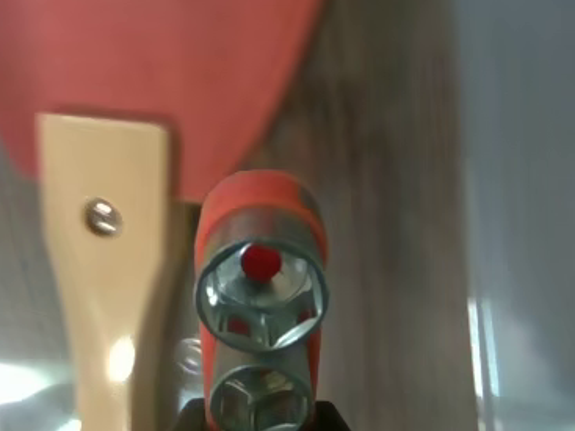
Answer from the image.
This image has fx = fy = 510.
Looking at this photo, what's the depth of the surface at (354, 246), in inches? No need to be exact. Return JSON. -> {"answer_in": 6}
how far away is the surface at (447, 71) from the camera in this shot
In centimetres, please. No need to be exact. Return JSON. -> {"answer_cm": 13}
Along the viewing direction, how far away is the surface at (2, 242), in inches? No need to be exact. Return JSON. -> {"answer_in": 6}
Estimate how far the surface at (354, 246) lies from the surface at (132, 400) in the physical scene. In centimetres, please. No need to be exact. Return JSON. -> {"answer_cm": 8}
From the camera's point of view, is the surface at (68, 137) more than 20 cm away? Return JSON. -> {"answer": false}
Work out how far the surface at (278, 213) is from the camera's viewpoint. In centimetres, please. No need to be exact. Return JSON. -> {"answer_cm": 7}
